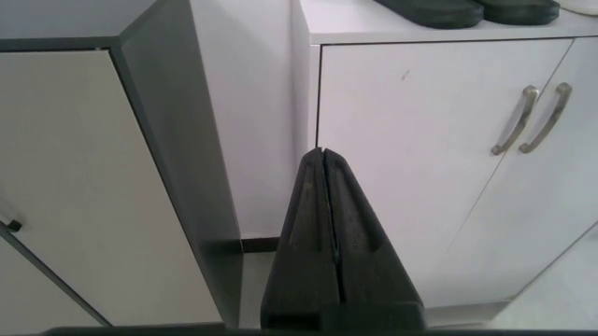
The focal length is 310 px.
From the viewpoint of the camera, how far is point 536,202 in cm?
36.7

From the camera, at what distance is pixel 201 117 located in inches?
17.13

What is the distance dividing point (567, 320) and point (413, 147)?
25.61 inches

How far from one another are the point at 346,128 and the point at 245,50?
0.237m

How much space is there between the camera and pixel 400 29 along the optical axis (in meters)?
0.232

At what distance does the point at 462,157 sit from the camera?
1.023 feet

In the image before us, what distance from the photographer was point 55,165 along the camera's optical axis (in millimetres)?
294

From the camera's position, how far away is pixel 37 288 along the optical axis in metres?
0.428

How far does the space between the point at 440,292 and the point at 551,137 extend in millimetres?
318

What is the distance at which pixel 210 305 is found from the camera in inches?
19.16

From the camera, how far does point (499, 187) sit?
1.130ft

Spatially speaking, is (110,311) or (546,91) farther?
(110,311)

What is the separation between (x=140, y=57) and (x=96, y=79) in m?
0.041

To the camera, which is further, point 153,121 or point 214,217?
point 214,217

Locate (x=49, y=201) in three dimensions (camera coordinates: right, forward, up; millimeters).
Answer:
(-265, 322, -31)

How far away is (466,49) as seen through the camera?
9.45 inches

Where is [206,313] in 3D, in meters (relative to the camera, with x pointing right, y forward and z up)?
(-0.150, 0.502, -0.233)

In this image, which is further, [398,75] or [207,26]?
[207,26]

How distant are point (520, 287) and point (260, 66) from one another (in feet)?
1.879

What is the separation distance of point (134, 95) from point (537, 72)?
34.1 cm

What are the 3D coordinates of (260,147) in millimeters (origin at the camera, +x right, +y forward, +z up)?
(-67, 545, 44)
